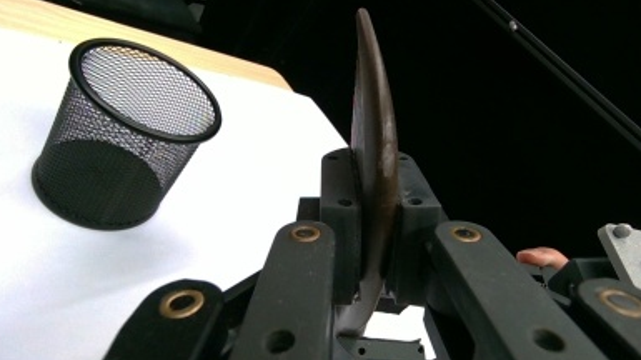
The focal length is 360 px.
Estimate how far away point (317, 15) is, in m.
1.39
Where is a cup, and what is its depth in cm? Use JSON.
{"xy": [92, 165], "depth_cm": 21.3}
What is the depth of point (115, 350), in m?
0.05
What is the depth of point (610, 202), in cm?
93.8
